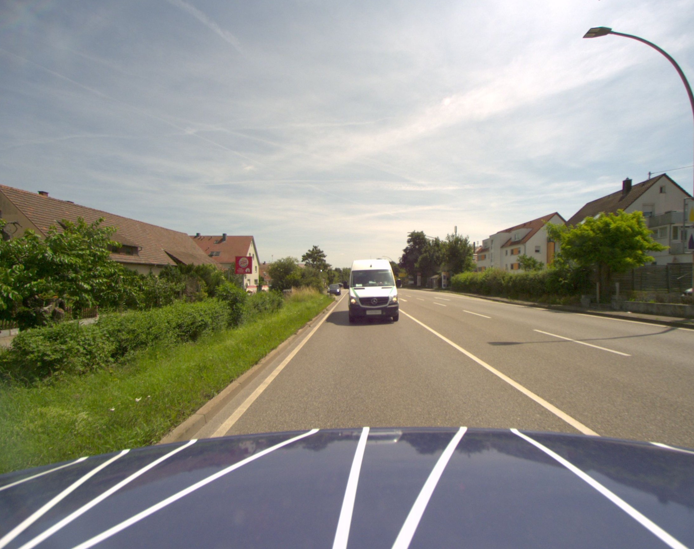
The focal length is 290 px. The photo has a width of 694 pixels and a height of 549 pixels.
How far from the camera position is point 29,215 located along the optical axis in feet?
84.1

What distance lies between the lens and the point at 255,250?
64.9 meters

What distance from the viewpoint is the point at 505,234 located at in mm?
56907

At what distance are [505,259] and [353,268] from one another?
178 feet

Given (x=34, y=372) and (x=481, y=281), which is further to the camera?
(x=481, y=281)

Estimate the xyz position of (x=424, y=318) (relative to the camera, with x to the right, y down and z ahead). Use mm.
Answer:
(3460, 1941, 12317)

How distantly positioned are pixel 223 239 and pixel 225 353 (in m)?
61.7

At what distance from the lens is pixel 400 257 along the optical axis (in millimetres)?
73711

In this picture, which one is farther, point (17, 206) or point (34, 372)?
point (17, 206)

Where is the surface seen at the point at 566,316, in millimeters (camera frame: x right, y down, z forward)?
(9344, 1782, 11510)

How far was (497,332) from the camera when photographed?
8.53 meters

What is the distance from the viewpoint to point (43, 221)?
26.3 meters

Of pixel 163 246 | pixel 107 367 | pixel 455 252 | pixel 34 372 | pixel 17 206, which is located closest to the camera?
pixel 34 372

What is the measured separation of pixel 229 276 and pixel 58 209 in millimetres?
15689

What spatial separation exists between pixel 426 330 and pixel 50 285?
9.91 metres

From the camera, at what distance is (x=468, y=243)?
1822 inches

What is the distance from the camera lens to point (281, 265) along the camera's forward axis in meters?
35.9

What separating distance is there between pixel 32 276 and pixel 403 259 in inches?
2757

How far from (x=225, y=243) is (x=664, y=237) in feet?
218

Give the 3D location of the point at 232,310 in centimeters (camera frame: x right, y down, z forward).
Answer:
(-468, 148, 1228)

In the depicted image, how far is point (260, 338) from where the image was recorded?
7.80m

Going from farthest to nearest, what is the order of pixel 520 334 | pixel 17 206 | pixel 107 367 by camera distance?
pixel 17 206, pixel 520 334, pixel 107 367

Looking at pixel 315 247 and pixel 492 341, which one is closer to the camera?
pixel 492 341
